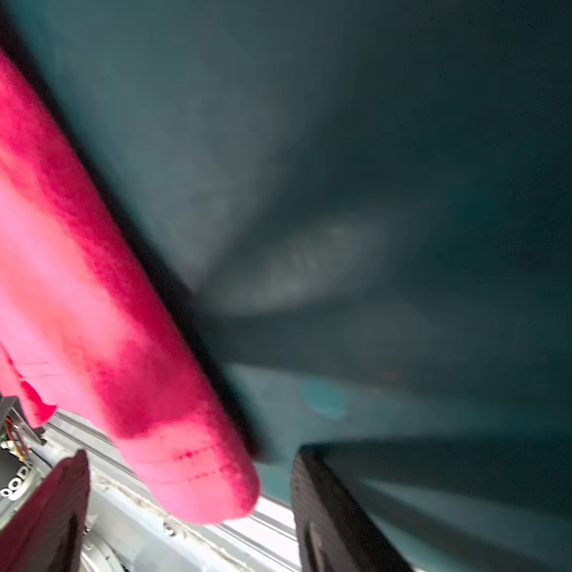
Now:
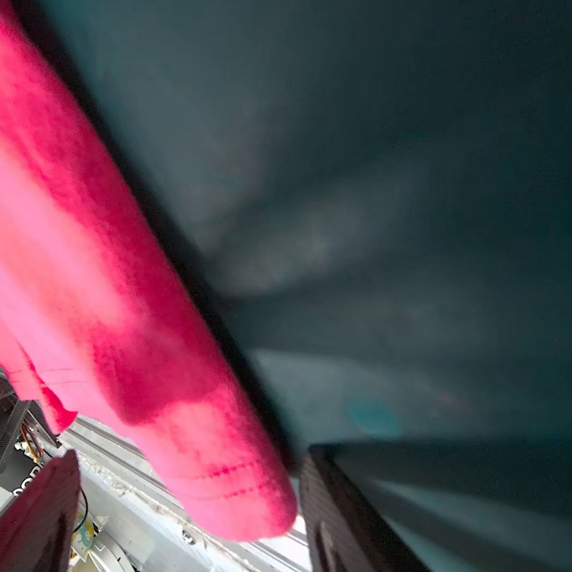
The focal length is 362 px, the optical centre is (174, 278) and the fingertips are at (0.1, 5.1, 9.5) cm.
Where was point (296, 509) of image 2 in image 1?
[259, 492]
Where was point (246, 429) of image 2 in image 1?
[210, 416]
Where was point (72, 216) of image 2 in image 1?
[35, 206]
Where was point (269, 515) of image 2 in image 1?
[231, 497]
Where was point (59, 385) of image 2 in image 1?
[37, 379]
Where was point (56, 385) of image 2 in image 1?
[34, 379]
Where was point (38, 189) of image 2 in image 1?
[1, 179]
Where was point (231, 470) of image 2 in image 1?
[193, 453]
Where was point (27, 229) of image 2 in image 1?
out of view
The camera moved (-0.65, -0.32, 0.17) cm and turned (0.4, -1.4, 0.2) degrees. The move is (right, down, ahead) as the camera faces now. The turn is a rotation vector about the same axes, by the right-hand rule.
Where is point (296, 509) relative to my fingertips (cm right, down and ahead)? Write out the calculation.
In image 1: (259, 492)
Lens distortion: small
Corrected for the turn = (259, 492) rotated by (-0.4, 1.4, -0.2) degrees = (270, 496)
Parallax in x = 270 - 296 = -26 px
Pixels from centre = 270 - 174 = 96 px
Depth = (focal length · move right - pixels from centre · move ahead) / parallax = (362 · (-0.65) - 96 · 0.17) / (-26) = (-235.3 - 16.32) / (-26) = -251.62 / (-26) = 9.7 cm
Right of the camera ≈ 3.3 cm
Down from the camera ≈ 5.8 cm
From the fingertips = (right, down, depth) - fingertips = (3.3, 5.8, 9.7) - (0.1, 5.1, 9.5) = (3.2, 0.7, 0.2) cm
Between the fingers? maybe
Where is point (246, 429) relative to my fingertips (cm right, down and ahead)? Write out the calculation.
In image 1: (210, 416)
Lens distortion: small
Corrected for the turn = (210, 416) rotated by (-0.4, 1.4, -0.2) degrees = (220, 419)
Parallax in x = 220 - 246 = -26 px
Pixels from centre = 220 - 174 = 46 px
Depth = (focal length · move right - pixels from centre · move ahead) / parallax = (362 · (-0.65) - 46 · 0.17) / (-26) = (-235.3 - 7.82) / (-26) = -243.12 / (-26) = 9.4 cm
Right of the camera ≈ 1.9 cm
Down from the camera ≈ 3.6 cm
From the fingertips = (right, down, depth) - fingertips = (1.9, 3.6, 9.4) - (0.1, 5.1, 9.5) = (1.8, -1.5, -0.1) cm
Between the fingers? maybe
